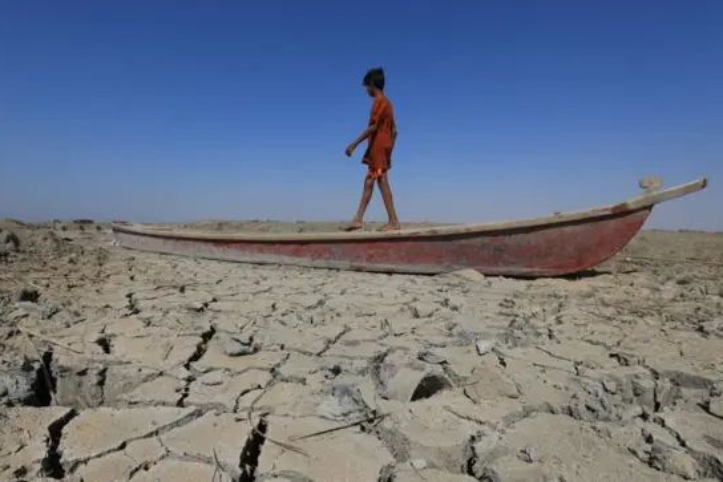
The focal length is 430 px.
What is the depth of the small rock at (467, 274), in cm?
360.0
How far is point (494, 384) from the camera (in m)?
1.55
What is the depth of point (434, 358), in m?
1.77
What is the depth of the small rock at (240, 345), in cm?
189.5
